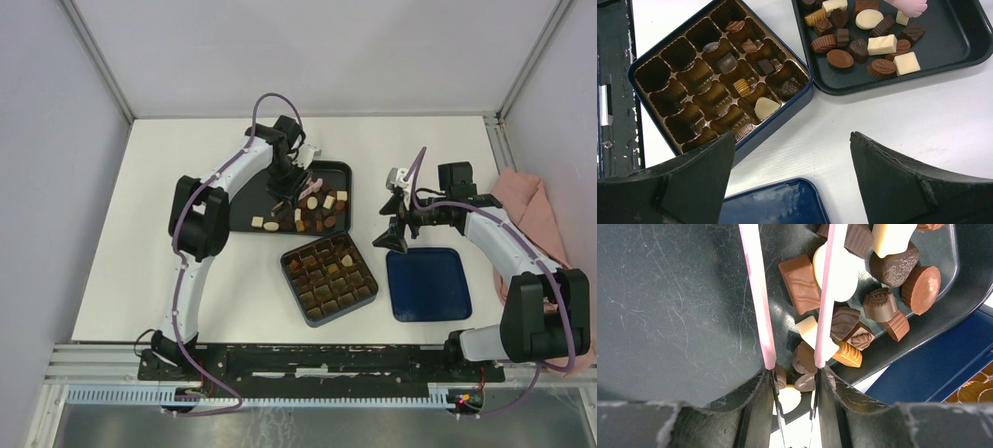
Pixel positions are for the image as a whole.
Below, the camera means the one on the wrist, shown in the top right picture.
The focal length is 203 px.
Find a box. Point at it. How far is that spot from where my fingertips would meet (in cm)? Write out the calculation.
Where the fingertips would meet: at (791, 135), depth ≈ 15.0 cm
Box: at (653, 75), depth ≈ 27.7 cm
Forward = object depth - fingertip depth = 27.7 - 15.0 = 12.7 cm
Right of the fingertips ≈ -19.3 cm
Down from the fingertips ≈ -6.8 cm
Straight-line distance = sqrt(forward^2 + right^2 + down^2) = sqrt(12.7^2 + (-19.3)^2 + (-6.8)^2) = 24.1 cm
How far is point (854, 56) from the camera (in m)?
0.285
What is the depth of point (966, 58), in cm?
27.3
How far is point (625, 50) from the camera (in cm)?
34.1
